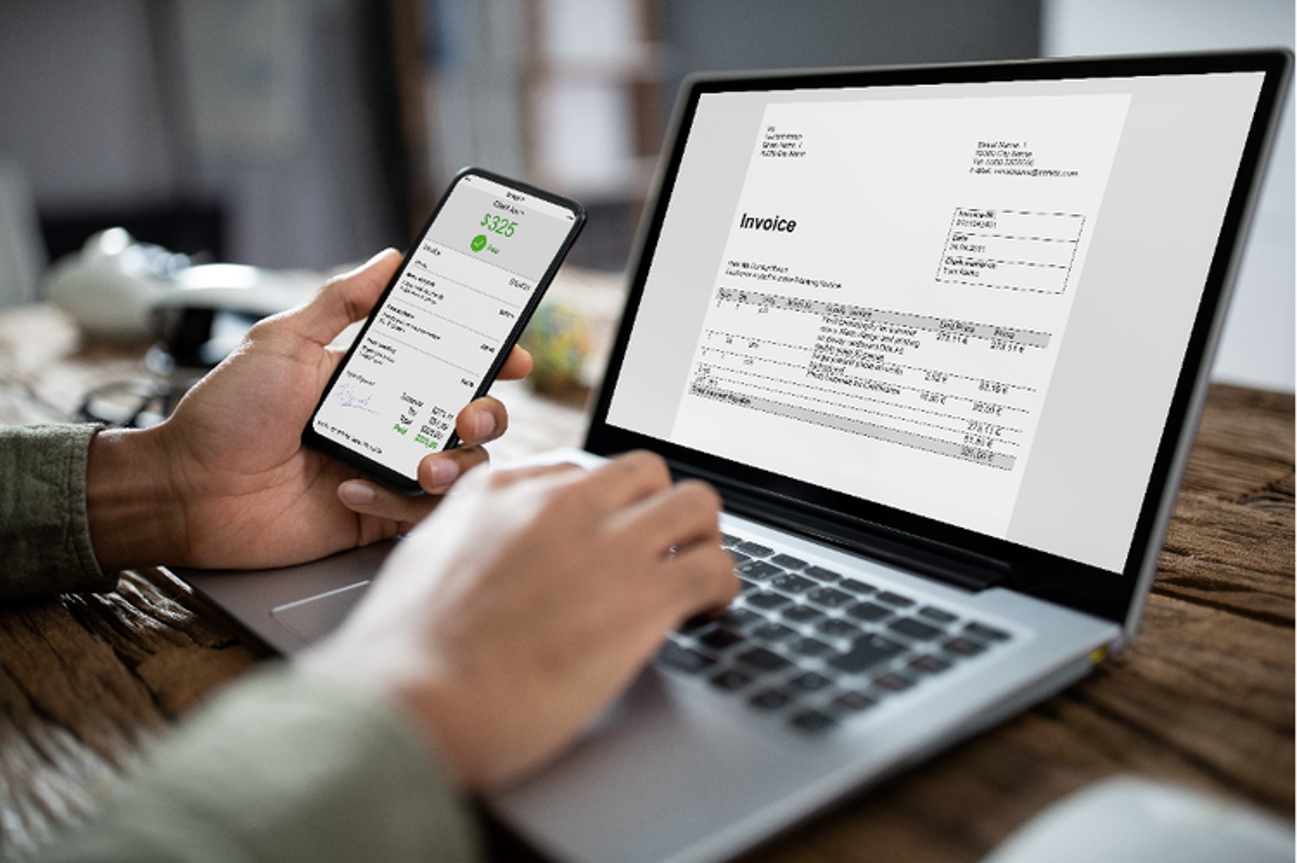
Okay, and how long is the keyboard key at [867, 654]? Answer in a sentence. My estimate is 1.0 inches.
distance the keyboard key at [867, 654] and the laptop keyboard at [818, 642]
Tell me briefly. ~0.8 inches
